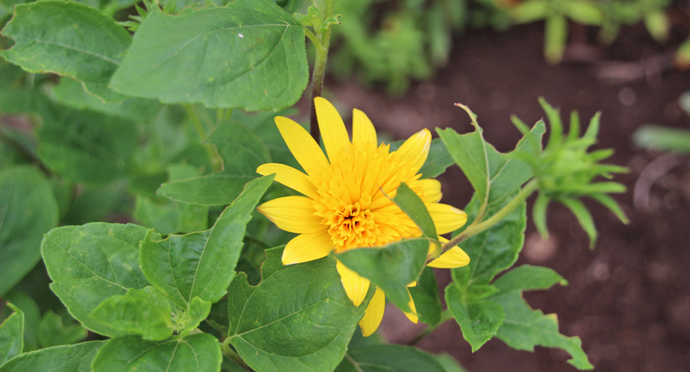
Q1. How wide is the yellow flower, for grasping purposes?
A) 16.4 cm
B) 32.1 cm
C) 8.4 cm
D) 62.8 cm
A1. C

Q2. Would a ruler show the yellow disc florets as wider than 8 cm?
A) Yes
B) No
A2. B

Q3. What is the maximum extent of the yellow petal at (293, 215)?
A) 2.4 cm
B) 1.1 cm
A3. A

